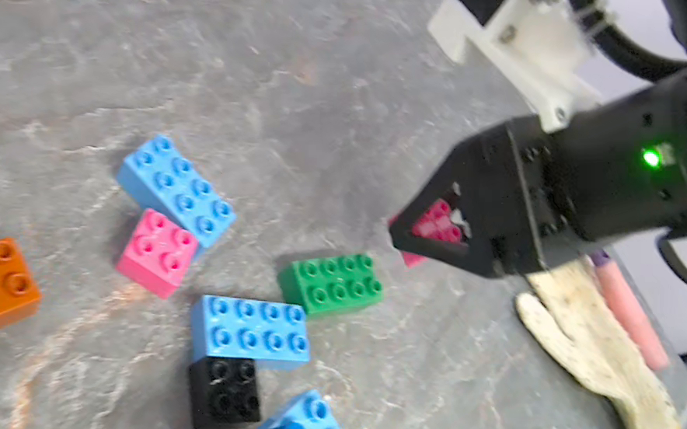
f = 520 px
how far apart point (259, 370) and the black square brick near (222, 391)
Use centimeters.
4.3
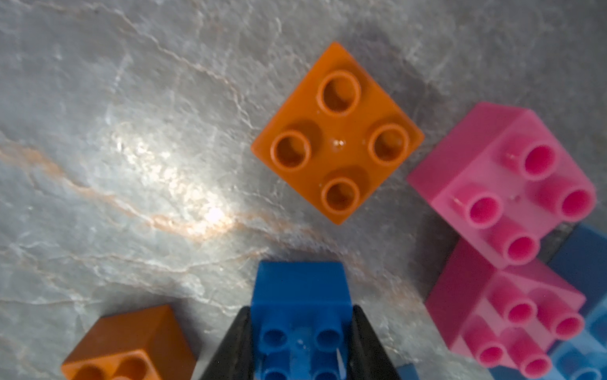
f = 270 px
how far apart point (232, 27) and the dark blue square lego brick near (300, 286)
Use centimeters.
7.6
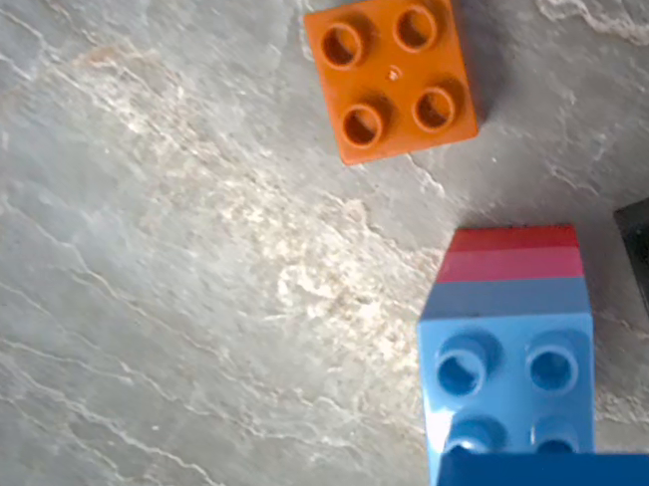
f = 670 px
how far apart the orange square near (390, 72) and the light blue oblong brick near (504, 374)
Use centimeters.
6.6
